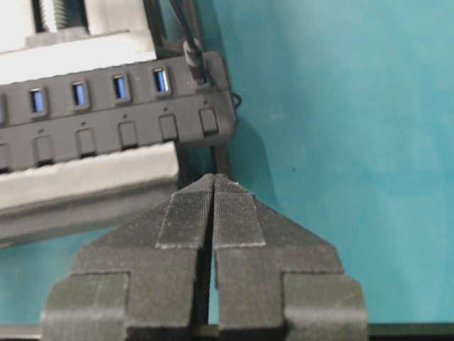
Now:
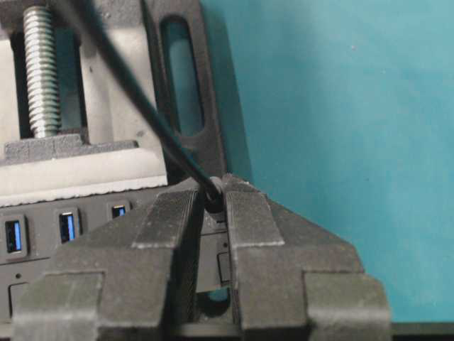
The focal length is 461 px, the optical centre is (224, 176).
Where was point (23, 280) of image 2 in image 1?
[46, 134]
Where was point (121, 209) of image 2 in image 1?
[120, 79]
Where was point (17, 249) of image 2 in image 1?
[39, 110]
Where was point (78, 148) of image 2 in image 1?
[83, 37]
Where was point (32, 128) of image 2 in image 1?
[46, 26]
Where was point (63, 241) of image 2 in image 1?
[76, 105]
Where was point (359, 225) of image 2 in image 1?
[321, 110]
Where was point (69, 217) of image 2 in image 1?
[79, 85]
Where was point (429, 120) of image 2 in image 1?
[377, 22]
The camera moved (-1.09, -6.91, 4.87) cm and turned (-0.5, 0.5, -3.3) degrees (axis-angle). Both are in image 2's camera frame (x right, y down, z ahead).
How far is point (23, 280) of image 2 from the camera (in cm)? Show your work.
Match in image 1: (46, 134)
Lens distortion: small
Corrected for the turn = (46, 134) rotated by (0.5, -0.5, 3.3) degrees = (44, 119)
Parallax in y = 119 - 280 = -161 px
Pixels from centre = 119 - 176 = -57 px
Depth = (focal length * move down - pixels from centre * move ahead) / parallax = (461 * (-6.91) - (-57) * 4.87) / (-161) = (-3185.51 - (-277.59)) / (-161) = -2907.92 / (-161) = 18.1 cm
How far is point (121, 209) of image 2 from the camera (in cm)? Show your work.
Match in image 1: (120, 79)
Lens distortion: small
Corrected for the turn = (120, 79) rotated by (0.5, -0.5, 3.3) degrees = (121, 69)
Parallax in y = 69 - 209 = -140 px
Pixels from centre = 69 - 176 = -107 px
Depth = (focal length * move down - pixels from centre * move ahead) / parallax = (461 * (-6.91) - (-107) * 4.87) / (-140) = (-3185.51 - (-521.09)) / (-140) = -2664.42 / (-140) = 19.0 cm
